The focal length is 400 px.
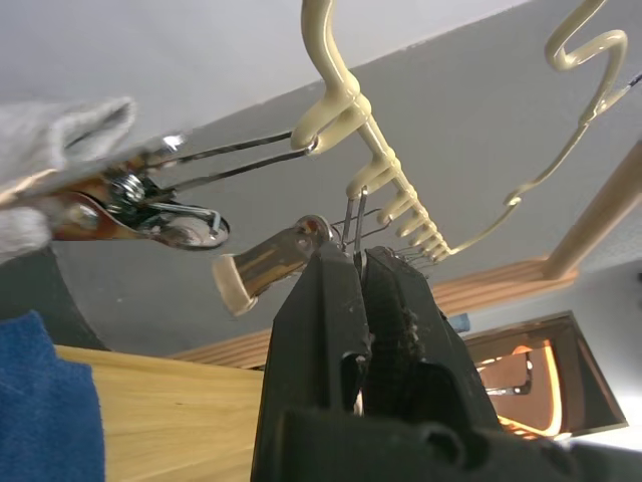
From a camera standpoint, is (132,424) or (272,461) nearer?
(272,461)

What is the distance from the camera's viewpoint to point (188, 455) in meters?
0.364

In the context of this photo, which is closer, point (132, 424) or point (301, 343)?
point (301, 343)

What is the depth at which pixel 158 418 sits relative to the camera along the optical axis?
357 mm

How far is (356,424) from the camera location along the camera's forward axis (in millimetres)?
50

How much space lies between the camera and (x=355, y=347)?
0.064 meters

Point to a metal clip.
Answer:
(150, 206)

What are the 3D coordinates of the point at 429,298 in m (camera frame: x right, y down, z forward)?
(0.021, 0.011, 0.076)

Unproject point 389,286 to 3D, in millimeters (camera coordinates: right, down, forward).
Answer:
(13, 9, 79)

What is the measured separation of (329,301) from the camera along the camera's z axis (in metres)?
0.070

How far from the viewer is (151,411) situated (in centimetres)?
35.4

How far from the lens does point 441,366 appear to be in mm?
64

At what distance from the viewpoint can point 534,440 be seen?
5.1 cm

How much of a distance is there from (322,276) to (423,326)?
21 millimetres

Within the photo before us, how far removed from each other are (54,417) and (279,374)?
30.1 centimetres

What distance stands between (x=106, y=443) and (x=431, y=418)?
1.086ft
